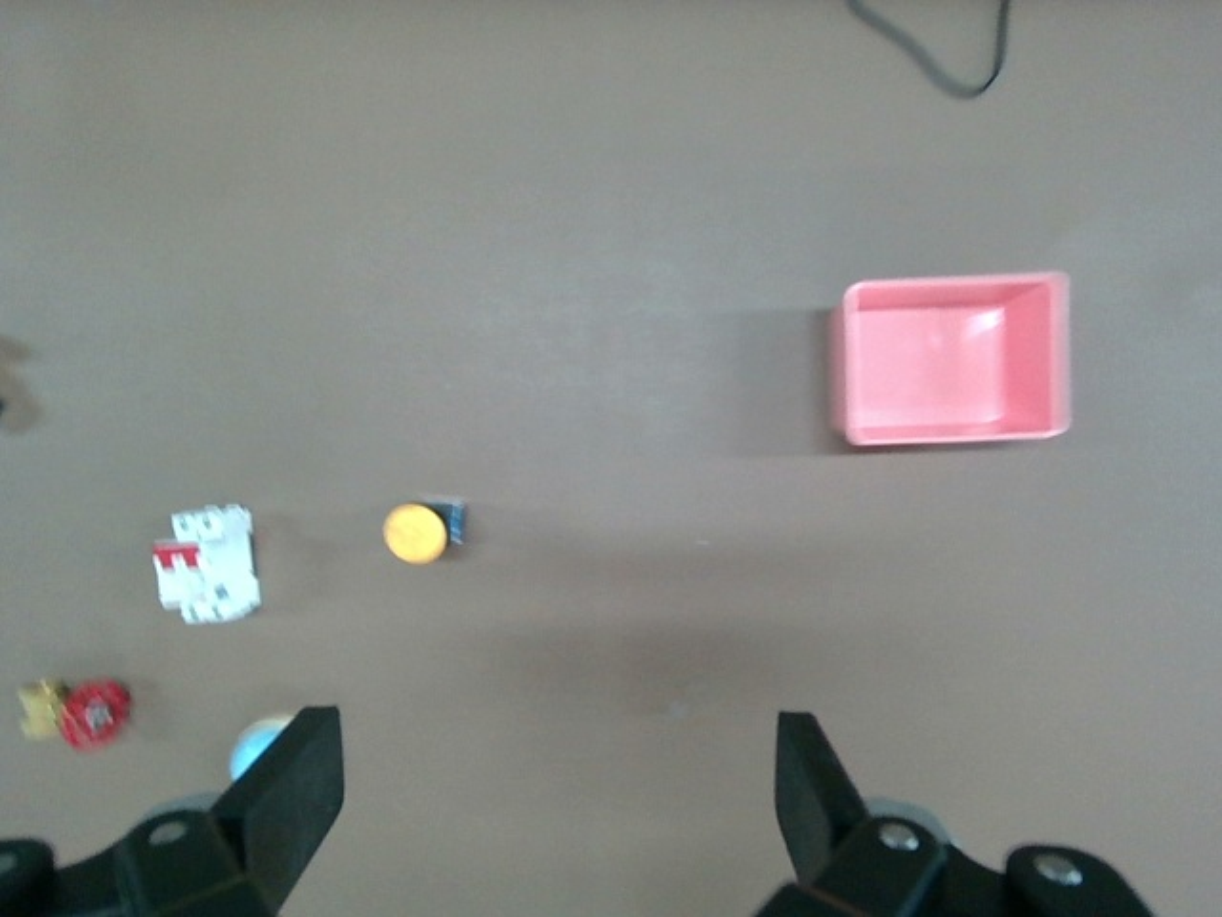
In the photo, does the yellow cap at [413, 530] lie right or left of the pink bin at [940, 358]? left
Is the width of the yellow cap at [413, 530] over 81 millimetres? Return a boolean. false
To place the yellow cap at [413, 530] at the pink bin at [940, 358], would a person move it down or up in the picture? up
